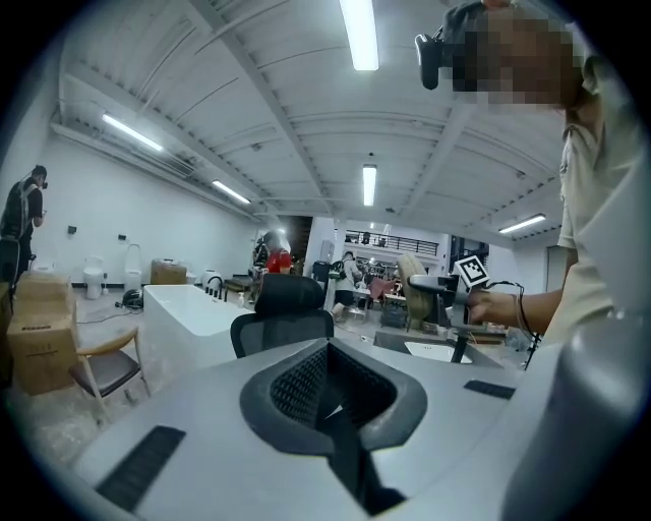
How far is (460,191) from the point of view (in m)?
2.15

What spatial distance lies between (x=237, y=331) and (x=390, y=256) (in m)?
5.31

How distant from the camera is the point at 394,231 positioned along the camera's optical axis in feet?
18.04

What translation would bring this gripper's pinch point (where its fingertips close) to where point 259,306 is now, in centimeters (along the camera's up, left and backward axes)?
(-10.9, 25.9, -43.4)

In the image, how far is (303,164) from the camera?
86.74 inches

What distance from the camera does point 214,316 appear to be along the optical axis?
1.18 meters

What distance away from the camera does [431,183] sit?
225.0 centimetres

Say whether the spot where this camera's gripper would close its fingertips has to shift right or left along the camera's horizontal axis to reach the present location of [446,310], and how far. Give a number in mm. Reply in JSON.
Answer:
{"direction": "right", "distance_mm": 247}

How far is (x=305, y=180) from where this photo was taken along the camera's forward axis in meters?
3.06

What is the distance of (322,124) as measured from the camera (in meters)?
1.57

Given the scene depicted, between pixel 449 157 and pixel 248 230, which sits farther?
pixel 248 230

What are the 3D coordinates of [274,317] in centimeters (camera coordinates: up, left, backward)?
(-22.9, 22.0, -61.3)

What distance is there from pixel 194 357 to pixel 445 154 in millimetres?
3192

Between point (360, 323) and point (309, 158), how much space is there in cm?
370.4

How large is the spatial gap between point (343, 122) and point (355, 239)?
12.784 feet

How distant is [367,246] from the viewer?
509.3 centimetres

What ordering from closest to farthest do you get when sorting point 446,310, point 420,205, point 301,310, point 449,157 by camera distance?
1. point 446,310
2. point 301,310
3. point 449,157
4. point 420,205

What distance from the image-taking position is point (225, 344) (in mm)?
1009

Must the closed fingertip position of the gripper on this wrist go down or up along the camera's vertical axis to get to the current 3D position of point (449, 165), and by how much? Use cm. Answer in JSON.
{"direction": "up", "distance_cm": 153.2}

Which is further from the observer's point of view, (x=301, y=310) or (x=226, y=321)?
(x=226, y=321)

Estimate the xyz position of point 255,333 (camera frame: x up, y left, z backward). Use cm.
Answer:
(-26.3, 26.7, -52.5)

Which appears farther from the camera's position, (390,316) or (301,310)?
(390,316)

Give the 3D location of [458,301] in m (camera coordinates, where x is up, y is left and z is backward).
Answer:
(-0.075, -0.265, -0.247)

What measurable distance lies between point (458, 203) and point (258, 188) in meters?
4.73

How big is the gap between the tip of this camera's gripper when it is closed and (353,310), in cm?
396.8

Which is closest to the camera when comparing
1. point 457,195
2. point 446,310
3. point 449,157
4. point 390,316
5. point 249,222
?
point 446,310

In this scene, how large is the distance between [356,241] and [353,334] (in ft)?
10.56
